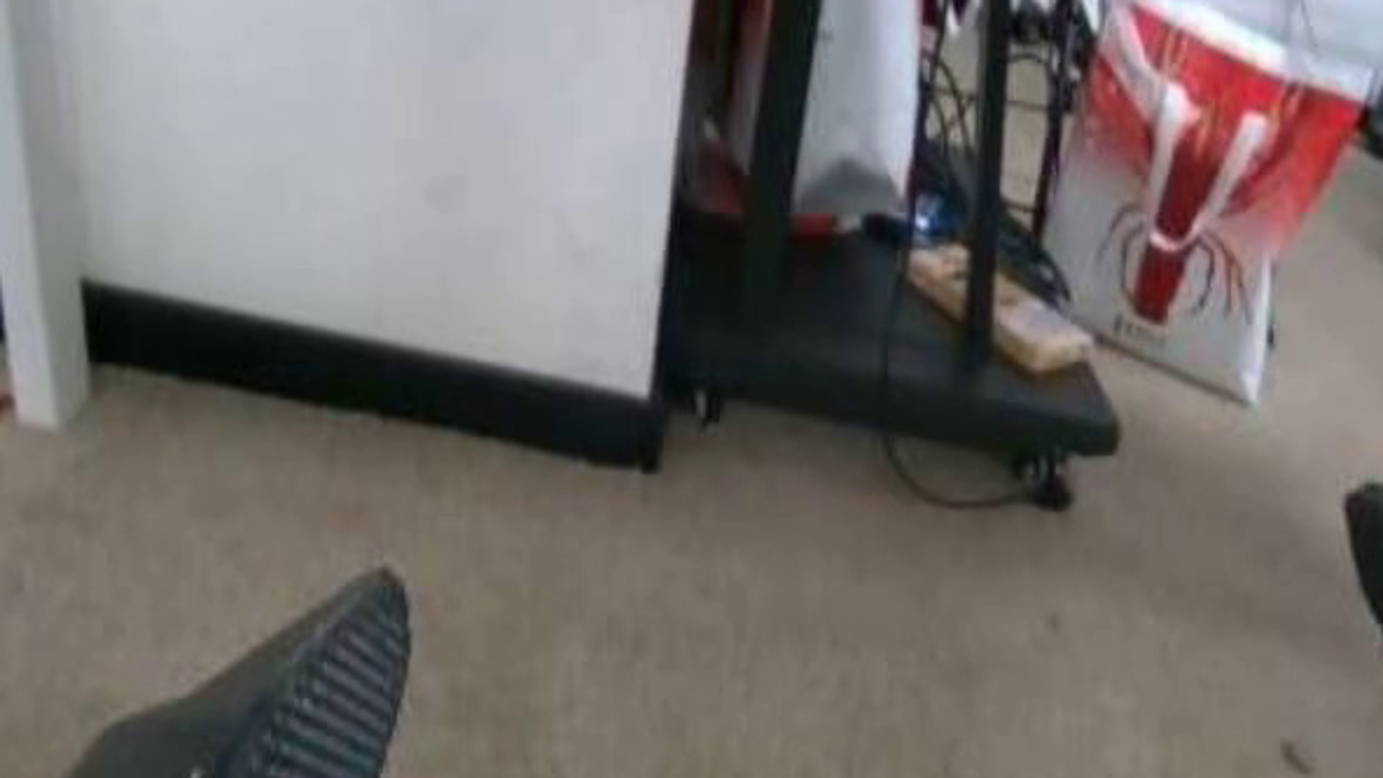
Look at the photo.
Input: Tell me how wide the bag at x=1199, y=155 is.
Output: About 0.26 m, judging by the image.
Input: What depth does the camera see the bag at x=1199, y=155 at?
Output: About 1.24 m.
